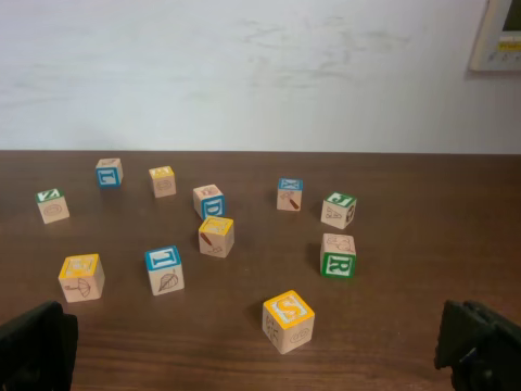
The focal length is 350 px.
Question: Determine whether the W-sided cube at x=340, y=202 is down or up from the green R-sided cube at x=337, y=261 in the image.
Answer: up

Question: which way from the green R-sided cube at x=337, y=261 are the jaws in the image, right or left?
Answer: left

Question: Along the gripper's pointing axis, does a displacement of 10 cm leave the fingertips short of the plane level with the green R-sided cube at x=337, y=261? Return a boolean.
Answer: true

